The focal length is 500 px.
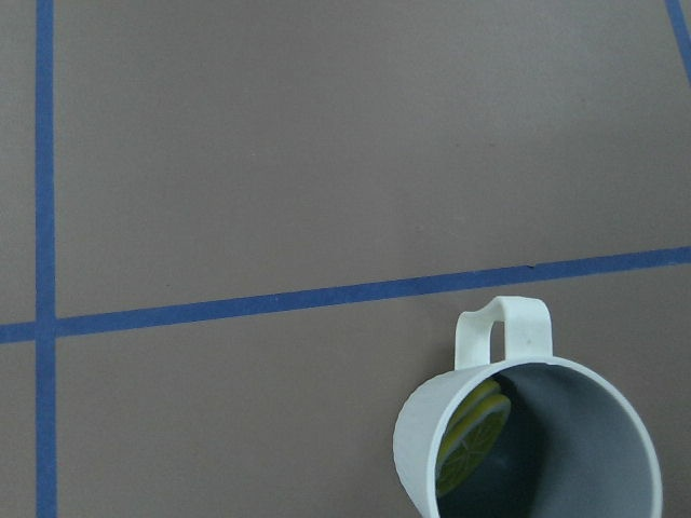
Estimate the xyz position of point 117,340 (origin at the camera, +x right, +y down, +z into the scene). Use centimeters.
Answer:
(-12.1, 4.2, 26.6)

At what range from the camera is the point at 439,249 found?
287mm

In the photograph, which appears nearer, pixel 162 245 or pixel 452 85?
pixel 162 245

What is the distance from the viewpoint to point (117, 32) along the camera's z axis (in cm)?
30.4

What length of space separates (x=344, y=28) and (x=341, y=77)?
0.03m

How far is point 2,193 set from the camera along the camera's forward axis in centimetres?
27.9

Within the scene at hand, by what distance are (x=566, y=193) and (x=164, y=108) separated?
0.24 metres

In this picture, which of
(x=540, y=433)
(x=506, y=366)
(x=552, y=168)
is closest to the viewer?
(x=506, y=366)

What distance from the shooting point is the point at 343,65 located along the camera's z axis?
1.013 feet

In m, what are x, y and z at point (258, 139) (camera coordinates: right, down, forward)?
(-0.051, -0.072, 0.295)

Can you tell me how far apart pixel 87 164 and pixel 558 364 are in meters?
0.27

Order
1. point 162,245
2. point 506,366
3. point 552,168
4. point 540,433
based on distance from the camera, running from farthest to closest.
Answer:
point 552,168, point 162,245, point 540,433, point 506,366

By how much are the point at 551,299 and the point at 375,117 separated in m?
0.15

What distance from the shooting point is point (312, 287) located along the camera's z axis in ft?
0.91

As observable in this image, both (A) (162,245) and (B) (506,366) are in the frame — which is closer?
(B) (506,366)

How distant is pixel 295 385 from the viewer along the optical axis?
0.876ft

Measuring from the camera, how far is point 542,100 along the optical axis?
1.024 ft

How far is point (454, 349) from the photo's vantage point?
0.905 feet

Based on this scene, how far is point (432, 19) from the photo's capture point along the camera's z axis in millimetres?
319

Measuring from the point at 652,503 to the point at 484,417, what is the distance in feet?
0.24

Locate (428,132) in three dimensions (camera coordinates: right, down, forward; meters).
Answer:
(0.049, -0.078, 0.303)

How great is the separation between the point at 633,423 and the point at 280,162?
8.60 inches

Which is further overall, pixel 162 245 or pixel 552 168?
pixel 552 168
